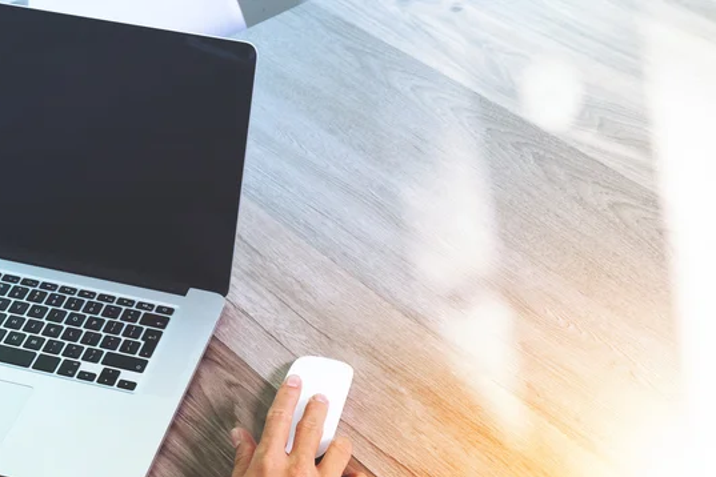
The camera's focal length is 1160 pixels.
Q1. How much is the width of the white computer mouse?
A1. 6.0 cm

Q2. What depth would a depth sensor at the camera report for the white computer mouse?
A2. 108.5 cm

